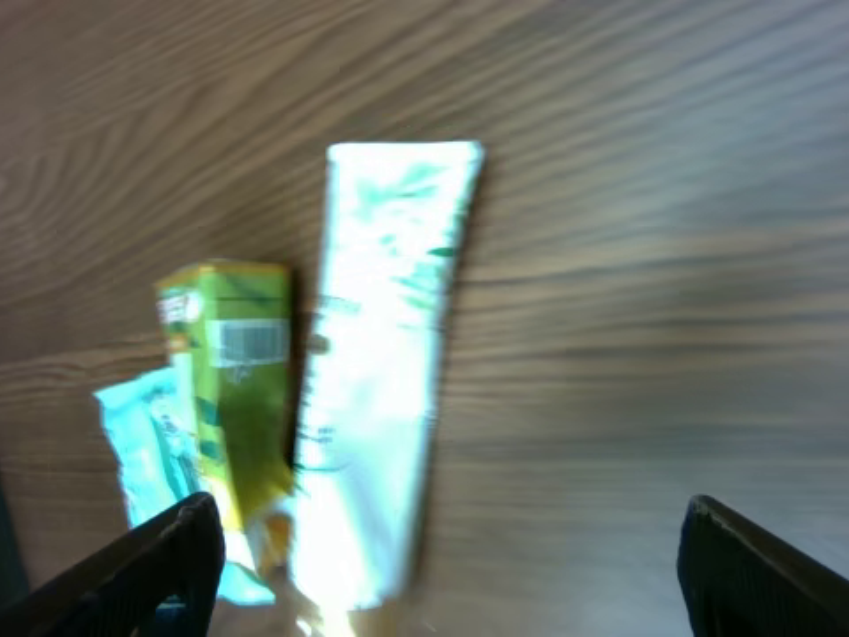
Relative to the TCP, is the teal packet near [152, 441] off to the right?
nope
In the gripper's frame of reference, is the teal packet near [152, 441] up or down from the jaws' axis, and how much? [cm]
down: 10.8 cm
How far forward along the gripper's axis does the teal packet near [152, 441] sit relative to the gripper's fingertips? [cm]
16.5 cm
